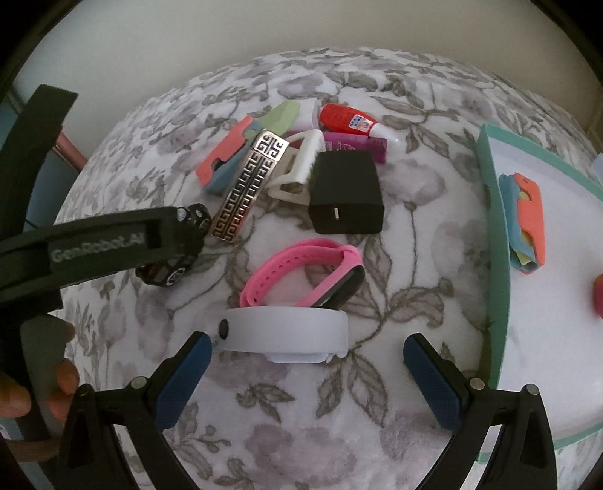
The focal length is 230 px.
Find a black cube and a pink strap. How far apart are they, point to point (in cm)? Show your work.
Black cube: pixel (347, 196), depth: about 12.2 cm
Pink strap: pixel (302, 271), depth: about 14.3 cm
Gap in the image plane: about 4.9 cm
Depth gap = 14.3 - 12.2 = 2.1 cm
Total distance = sqrt(gap in the image plane^2 + depth gap^2) = sqrt(4.9^2 + 2.1^2) = 5.3 cm
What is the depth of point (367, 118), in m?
0.157
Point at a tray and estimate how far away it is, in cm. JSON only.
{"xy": [494, 245], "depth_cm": 10.9}
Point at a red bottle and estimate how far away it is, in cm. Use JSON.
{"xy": [347, 119], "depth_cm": 16.3}
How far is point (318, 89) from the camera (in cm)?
21.3
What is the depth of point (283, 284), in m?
0.143
